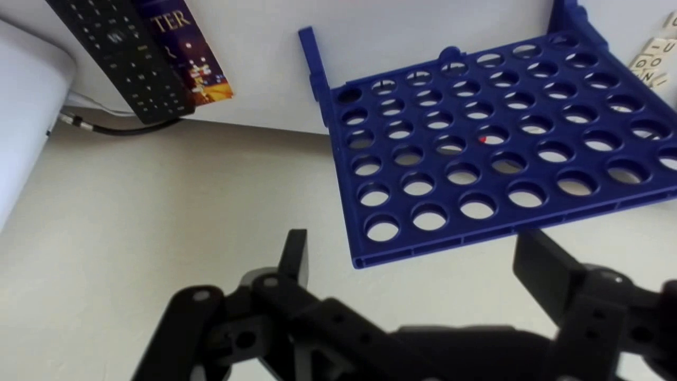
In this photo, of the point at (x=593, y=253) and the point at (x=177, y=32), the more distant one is the point at (x=593, y=253).
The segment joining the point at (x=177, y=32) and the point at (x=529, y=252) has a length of 338 millimetres.
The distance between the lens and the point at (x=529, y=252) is 149 millimetres.
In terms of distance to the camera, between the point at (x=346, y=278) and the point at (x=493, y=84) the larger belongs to the point at (x=346, y=278).
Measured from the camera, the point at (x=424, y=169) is 266 millimetres away.
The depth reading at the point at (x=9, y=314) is 341 millimetres.
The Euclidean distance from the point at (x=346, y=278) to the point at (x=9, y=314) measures 317 millimetres.
